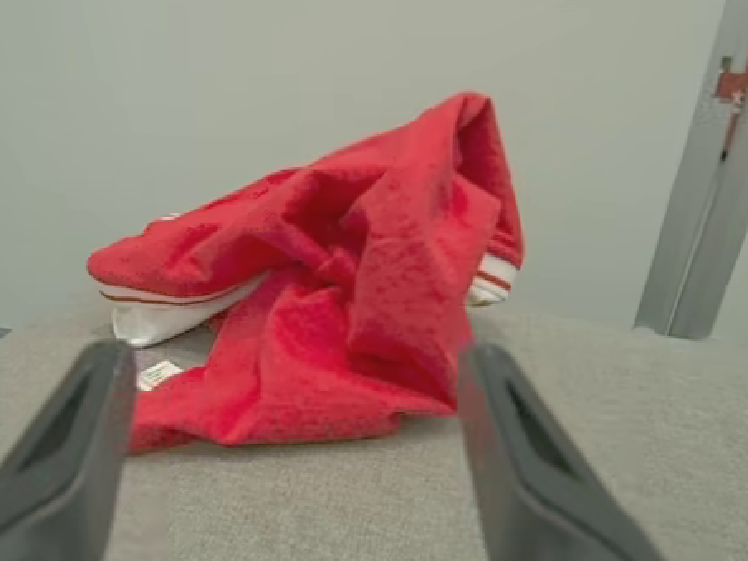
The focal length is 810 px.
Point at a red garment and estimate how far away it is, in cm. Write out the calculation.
Pixel: (364, 229)
Edges: (277, 173), (365, 436)
Size in the image = √((365 − 277)² + (436 − 173)²) = 277 px
Actual size ≈ 12.6 cm
Distance = focal length × actual size / size in the image = 810 × 12.6 / 277 = 36.8 cm
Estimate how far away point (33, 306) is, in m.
1.004
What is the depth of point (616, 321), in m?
0.810
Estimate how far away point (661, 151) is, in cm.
73.3
